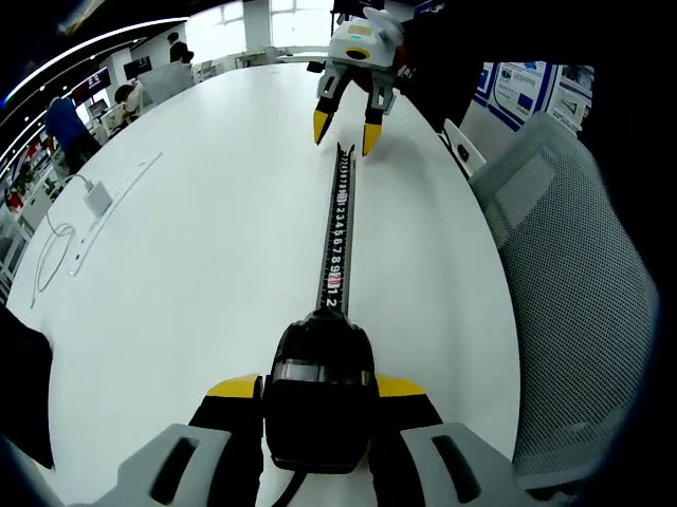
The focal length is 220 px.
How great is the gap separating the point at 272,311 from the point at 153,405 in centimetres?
14.1

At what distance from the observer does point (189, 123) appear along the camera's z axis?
0.419 meters

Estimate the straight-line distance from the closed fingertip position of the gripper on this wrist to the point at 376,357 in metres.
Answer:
0.055

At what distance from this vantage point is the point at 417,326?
0.171 m

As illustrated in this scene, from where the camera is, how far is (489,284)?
7.59 inches

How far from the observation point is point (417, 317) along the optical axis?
17.5cm

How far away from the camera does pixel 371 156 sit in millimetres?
301

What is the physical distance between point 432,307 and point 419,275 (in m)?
0.034

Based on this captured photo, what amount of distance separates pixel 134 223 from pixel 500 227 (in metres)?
0.524

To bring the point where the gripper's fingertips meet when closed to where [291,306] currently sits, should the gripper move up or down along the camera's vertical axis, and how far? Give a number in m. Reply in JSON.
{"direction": "up", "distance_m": 0.028}

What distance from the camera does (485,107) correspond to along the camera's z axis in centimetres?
107.4

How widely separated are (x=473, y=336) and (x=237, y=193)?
0.296 meters

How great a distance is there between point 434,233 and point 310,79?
83.2 centimetres

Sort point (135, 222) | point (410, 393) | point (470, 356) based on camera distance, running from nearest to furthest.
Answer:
1. point (410, 393)
2. point (470, 356)
3. point (135, 222)

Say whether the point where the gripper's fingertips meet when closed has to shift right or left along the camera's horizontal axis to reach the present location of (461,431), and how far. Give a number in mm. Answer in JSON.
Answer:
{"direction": "right", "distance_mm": 41}

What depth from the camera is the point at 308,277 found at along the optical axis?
19.2 cm

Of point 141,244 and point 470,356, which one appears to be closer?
point 470,356

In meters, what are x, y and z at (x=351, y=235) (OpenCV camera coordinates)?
(0.026, -0.032, 0.216)

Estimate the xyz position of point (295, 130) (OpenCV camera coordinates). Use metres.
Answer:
(-0.052, -0.247, 0.348)

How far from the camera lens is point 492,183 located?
0.268 m

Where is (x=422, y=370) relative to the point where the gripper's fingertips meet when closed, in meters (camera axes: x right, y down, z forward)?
(0.073, 0.021, 0.036)

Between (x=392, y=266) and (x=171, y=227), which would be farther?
(x=171, y=227)

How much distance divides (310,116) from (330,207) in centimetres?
29.8

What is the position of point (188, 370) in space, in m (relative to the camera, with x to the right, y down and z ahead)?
(-0.109, 0.082, 0.143)

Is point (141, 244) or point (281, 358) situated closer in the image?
point (281, 358)

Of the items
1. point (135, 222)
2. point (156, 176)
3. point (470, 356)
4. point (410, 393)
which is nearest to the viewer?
point (410, 393)

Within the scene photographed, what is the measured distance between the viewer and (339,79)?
218mm
